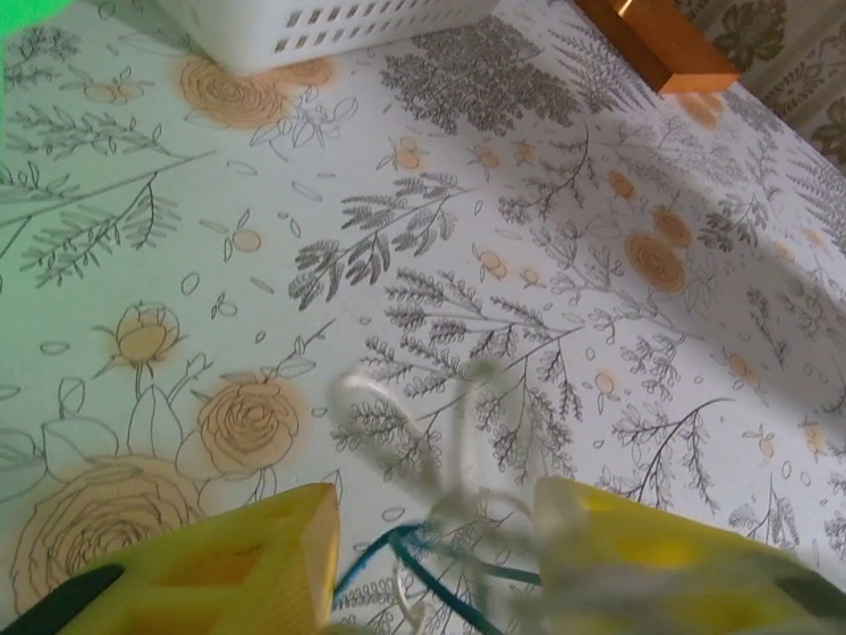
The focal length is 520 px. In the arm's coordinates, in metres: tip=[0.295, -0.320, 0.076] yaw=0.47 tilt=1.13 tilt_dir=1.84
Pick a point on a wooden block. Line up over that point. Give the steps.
Wooden block: pixel (662, 45)
Going straight down, the gripper lands at: (352, 565)
Offset right in the image ~ 0.212 m
Offset up in the image ~ 0.385 m
Image right, in the arm's axes = (cos(yaw), sin(yaw)) = (cos(0.47), sin(0.47)) = (0.892, 0.453)
Image up, in the arm's axes = (-sin(yaw), cos(yaw)) = (-0.453, 0.892)
Move = offset right * image right + offset up * image up = 0.212 * (0.892, 0.453) + 0.385 * (-0.453, 0.892) = (0.015, 0.439) m
New position = tip + move = (0.295, -0.320) + (0.015, 0.439) = (0.310, 0.119) m
Length of the move = sqrt(0.015**2 + 0.439**2) = 0.439 m
Lined up before the move (within 0.02 m)? 0.439 >= 0.02, so no
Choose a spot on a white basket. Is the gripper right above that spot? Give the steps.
White basket: pixel (251, 36)
Going straight down, the gripper lands at: (352, 565)
Offset right in the image ~ -0.063 m
Offset up in the image ~ 0.168 m
Image right, in the arm's axes = (cos(yaw), sin(yaw)) = (cos(0.47), sin(0.47)) = (0.892, 0.453)
Image up, in the arm's axes = (-sin(yaw), cos(yaw)) = (-0.453, 0.892)
Move = offset right * image right + offset up * image up = -0.063 * (0.892, 0.453) + 0.168 * (-0.453, 0.892) = (-0.132, 0.121) m
New position = tip + move = (0.295, -0.320) + (-0.132, 0.121) = (0.163, -0.199) m
Length of the move = sqrt((-0.132)**2 + 0.121**2) = 0.179 m
Lined up (within 0.02 m)? 0.179 >= 0.02, so no
